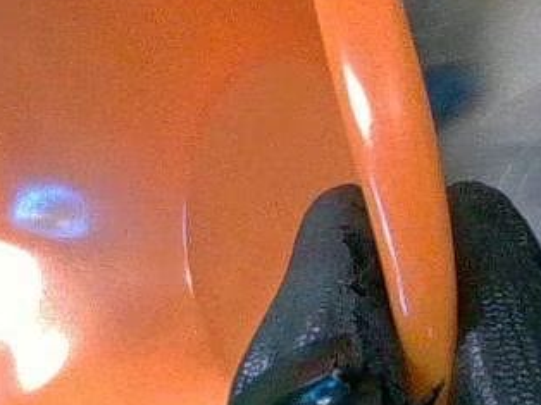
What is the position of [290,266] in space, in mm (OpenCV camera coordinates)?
(2, 7, 76)

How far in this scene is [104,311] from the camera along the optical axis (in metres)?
0.204

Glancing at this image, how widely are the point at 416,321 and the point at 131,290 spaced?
0.482 ft

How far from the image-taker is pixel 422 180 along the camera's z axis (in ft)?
0.207

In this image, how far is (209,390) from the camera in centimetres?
18.2

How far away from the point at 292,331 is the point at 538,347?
0.022 metres

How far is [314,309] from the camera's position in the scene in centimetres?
6.8

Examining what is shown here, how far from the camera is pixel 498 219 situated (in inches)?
3.04

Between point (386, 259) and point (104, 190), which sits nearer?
point (386, 259)

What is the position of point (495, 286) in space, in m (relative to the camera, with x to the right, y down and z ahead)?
(0.022, 0.008, 0.067)

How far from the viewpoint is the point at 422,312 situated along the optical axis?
6.4 cm

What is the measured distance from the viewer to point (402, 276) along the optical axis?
0.210ft

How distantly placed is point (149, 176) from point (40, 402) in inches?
2.70

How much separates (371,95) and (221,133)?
112 mm

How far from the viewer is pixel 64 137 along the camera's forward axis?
0.202m

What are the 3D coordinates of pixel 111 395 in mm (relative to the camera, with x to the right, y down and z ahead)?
(-41, 51, 196)

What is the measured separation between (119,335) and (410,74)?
6.08 inches

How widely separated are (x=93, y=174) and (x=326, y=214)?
13.4 centimetres

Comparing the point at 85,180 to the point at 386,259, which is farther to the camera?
the point at 85,180

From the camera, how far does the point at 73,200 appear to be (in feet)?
0.682
